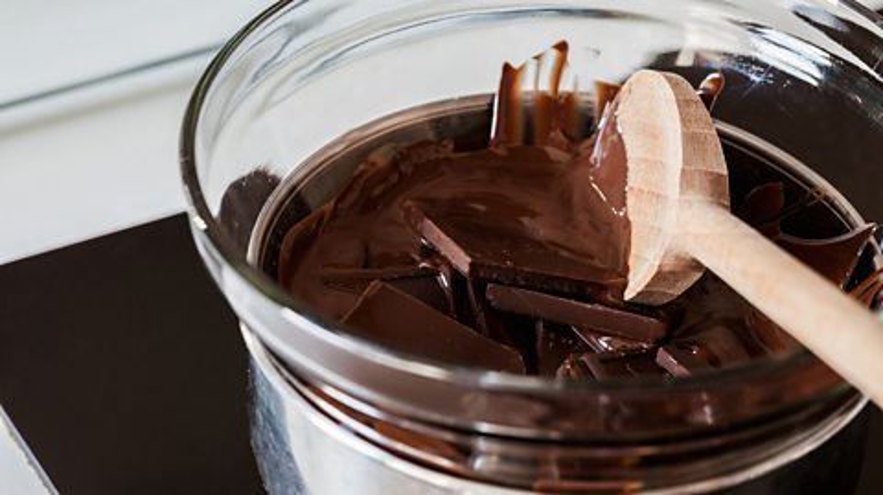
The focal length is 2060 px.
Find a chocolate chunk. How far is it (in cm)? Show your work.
Pixel: (499, 249)
Endpoints: (403, 212), (600, 287)
Size in pixels = √((600 − 403)² + (287 − 212)²) = 211 px
True size ≈ 5.3 cm
Distance from the camera = focal length × true size / size in pixels = 2060 × 5.3 / 211 = 51.7 cm
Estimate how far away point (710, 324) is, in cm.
50.5
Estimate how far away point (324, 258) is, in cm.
52.8
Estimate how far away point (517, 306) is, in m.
0.506
